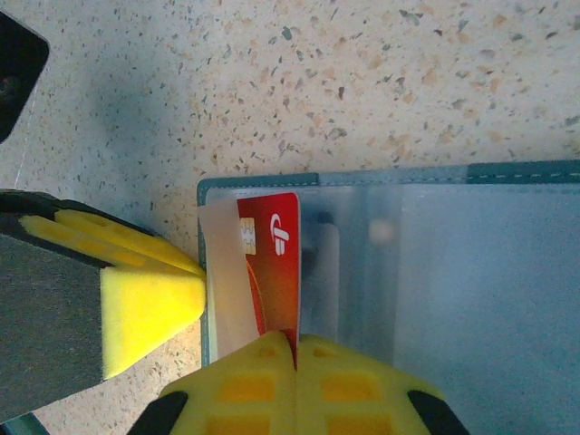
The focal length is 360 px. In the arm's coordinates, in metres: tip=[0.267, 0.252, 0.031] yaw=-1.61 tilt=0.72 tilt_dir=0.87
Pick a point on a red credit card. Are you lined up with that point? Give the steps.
Red credit card: pixel (272, 258)
Where the gripper would land if lowered straight down: (333, 330)
Offset right in the image ≈ -0.007 m
Offset up in the image ≈ 0.025 m
Image right, in the arm's axes = (cos(yaw), sin(yaw)) = (cos(-1.61), sin(-1.61)) = (-0.039, -0.999)
Image up, in the arm's axes = (-sin(yaw), cos(yaw)) = (0.999, -0.039)
Move = offset right × image right + offset up × image up = -0.007 × (-0.039, -0.999) + 0.025 × (0.999, -0.039) = (0.025, 0.006) m
New position = tip + move = (0.267, 0.252) + (0.025, 0.006) = (0.292, 0.258) m
Length of the move = √(0.025² + 0.006²) = 0.026 m
Lined up (within 0.02 m)? 0.026 ≥ 0.02, so no
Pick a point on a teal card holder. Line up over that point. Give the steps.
Teal card holder: pixel (453, 172)
Where the gripper would land if lowered straight down: (333, 330)
Offset right in the image ≈ 0.034 m
Offset up in the image ≈ 0.046 m
Image right, in the arm's axes = (cos(yaw), sin(yaw)) = (cos(-1.61), sin(-1.61)) = (-0.039, -0.999)
Image up, in the arm's axes = (-sin(yaw), cos(yaw)) = (0.999, -0.039)
Move = offset right × image right + offset up × image up = 0.034 × (-0.039, -0.999) + 0.046 × (0.999, -0.039) = (0.045, -0.036) m
New position = tip + move = (0.267, 0.252) + (0.045, -0.036) = (0.312, 0.216) m
Length of the move = √(0.045² + (-0.036)²) = 0.058 m
Already lined up (within 0.02 m)? 0.058 ≥ 0.02, so no
